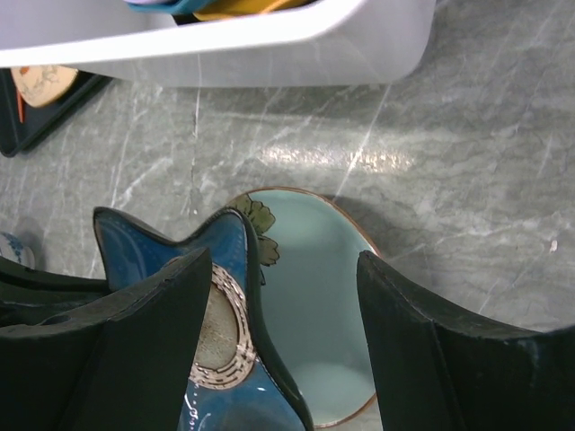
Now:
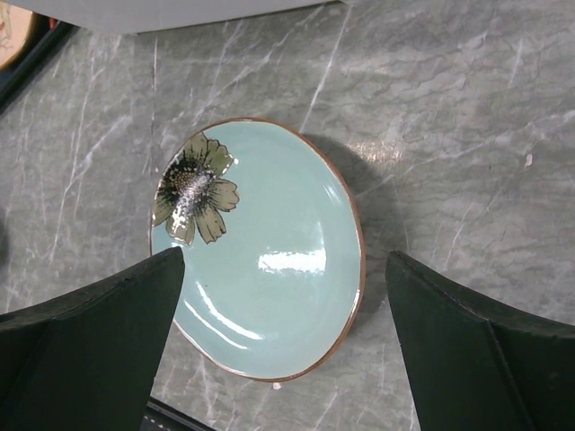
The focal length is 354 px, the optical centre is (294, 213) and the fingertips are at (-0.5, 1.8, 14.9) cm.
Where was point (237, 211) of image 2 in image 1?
[277, 267]
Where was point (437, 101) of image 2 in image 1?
[469, 181]
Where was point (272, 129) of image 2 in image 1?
[312, 199]
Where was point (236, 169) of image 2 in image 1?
[277, 229]
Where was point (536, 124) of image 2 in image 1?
[562, 214]
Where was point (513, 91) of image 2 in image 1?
[541, 181]
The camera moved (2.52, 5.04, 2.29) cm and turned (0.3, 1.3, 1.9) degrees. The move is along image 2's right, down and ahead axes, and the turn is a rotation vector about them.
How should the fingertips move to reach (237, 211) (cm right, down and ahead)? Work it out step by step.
Match in image 1: (277, 267)
Lens distortion: small
Without the rotation = (277, 267) rotated by (-0.3, -1.3, -1.9) degrees = (271, 270)
Shift in y = 270 - 211 = 59 px
Pixels from centre = 270 - 213 = 57 px
Depth = (focal length × move down - pixels from centre × move ahead) / shift = (354 × 5.04 - 57 × 2.29) / 59 = (1784.16 - 130.53) / 59 = 1653.63 / 59 = 28.0 cm
Right of the camera = (x - centre x) × depth / focal length = (237 - 294) × 28.0 / 354 = -4.5 cm
Down from the camera = (y - centre y) × depth / focal length = (211 - 213) × 28.0 / 354 = -0.2 cm
From the fingertips = (right, down, depth) - fingertips = (-4.5, -0.2, 28.0) - (-0.5, 1.8, 14.9) = (-4.0, -2.0, 13.1) cm
Would the fingertips close on that exact spot? no
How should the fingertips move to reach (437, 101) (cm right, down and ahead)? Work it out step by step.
Match in image 1: (469, 181)
Lens distortion: small
Without the rotation = (469, 181) rotated by (-0.3, -1.3, -1.9) degrees = (458, 178)
Shift in y = 178 - 101 = 77 px
Pixels from centre = 178 - 213 = -35 px
Depth = (focal length × move down - pixels from centre × move ahead) / shift = (354 × 5.04 - (-35) × 2.29) / 77 = (1784.16 - (-80.15)) / 77 = 1864.31 / 77 = 24.2 cm
Right of the camera = (x - centre x) × depth / focal length = (437 - 294) × 24.2 / 354 = 9.8 cm
Down from the camera = (y - centre y) × depth / focal length = (101 - 213) × 24.2 / 354 = -7.7 cm
From the fingertips = (right, down, depth) - fingertips = (9.8, -7.7, 24.2) - (-0.5, 1.8, 14.9) = (10.3, -9.5, 9.3) cm
Would the fingertips close on that exact spot? no
